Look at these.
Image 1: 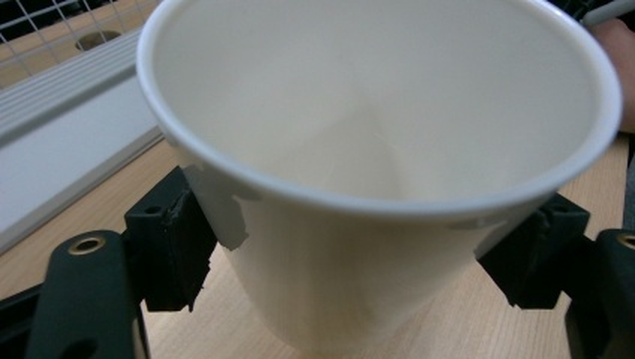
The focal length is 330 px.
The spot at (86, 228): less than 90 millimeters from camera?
no
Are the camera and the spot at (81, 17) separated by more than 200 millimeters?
yes
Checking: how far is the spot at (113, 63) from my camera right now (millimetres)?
In camera coordinates, the spot at (113, 63) has a depth of 310 millimeters.
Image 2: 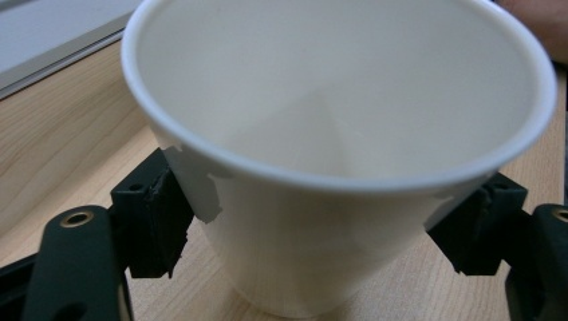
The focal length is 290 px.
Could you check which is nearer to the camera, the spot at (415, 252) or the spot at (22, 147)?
Depth-wise, of the spot at (415, 252) and the spot at (22, 147), the nearer is the spot at (415, 252).
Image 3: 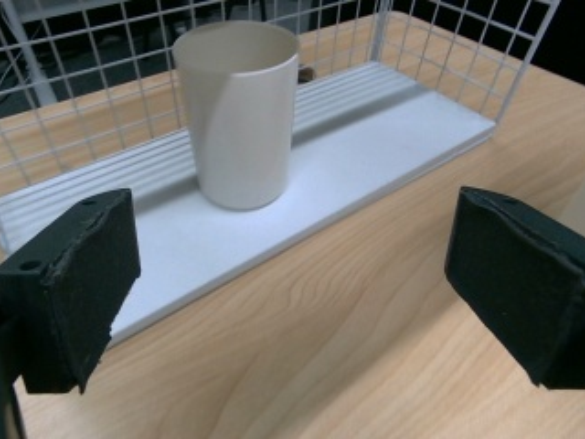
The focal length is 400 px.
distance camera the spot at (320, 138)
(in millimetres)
Measured from the camera, the spot at (320, 138) is 341 millimeters away.
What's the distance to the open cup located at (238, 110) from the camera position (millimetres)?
Along the camera's viewing axis, the open cup located at (238, 110) is 217 millimeters out.
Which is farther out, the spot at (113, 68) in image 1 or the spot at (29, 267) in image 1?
Given the spot at (113, 68) in image 1 and the spot at (29, 267) in image 1, the farther one from the lens is the spot at (113, 68) in image 1.
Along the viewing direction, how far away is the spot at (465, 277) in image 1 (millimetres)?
Relative to the camera, the spot at (465, 277) in image 1 sits at a depth of 185 millimeters.
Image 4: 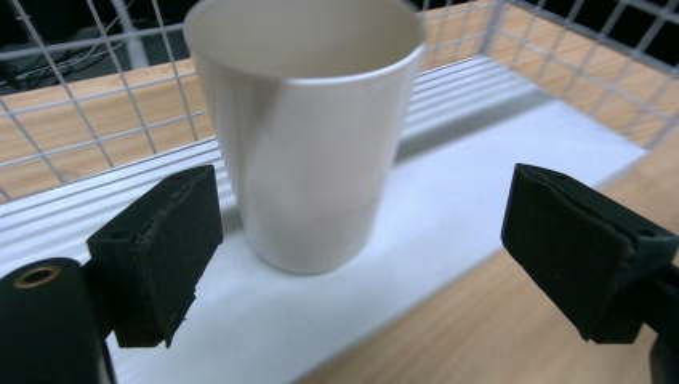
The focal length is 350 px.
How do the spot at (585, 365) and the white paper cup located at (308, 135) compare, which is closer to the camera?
Between the spot at (585, 365) and the white paper cup located at (308, 135), the one that comes first in depth is the white paper cup located at (308, 135).
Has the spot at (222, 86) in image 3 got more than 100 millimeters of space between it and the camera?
yes
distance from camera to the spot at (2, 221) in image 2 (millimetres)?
The spot at (2, 221) in image 2 is at a depth of 136 millimeters.
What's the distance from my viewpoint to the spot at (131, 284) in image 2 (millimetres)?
Seen from the camera, the spot at (131, 284) in image 2 lies at a depth of 122 millimeters.
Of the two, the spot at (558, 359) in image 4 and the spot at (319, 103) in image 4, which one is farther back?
Of the spot at (558, 359) in image 4 and the spot at (319, 103) in image 4, the one farther from the camera is the spot at (558, 359) in image 4.
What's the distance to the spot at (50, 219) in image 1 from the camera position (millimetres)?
Relative to the camera, the spot at (50, 219) in image 1 sits at a depth of 210 millimeters.
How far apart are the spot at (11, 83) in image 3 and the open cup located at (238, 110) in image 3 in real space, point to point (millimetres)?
The spot at (11, 83) in image 3 and the open cup located at (238, 110) in image 3 sit about 1878 millimeters from each other.
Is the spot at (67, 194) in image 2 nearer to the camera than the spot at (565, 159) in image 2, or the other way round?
Of the spot at (565, 159) in image 2 and the spot at (67, 194) in image 2, nearest the camera position is the spot at (67, 194) in image 2.
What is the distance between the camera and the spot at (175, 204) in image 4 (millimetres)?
Looking through the camera, the spot at (175, 204) in image 4 is about 74 millimeters away.
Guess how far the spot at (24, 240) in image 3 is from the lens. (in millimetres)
From the lens, the spot at (24, 240) in image 3 is about 250 millimeters away.
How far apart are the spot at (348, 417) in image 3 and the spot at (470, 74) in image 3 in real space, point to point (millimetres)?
Measured point to point, the spot at (348, 417) in image 3 and the spot at (470, 74) in image 3 are 419 millimeters apart.
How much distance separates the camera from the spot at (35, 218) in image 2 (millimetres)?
The distance between the lens and the spot at (35, 218) in image 2 is 137 millimeters.
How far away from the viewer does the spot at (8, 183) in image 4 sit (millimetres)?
From the lens, the spot at (8, 183) in image 4 is about 207 millimeters away.
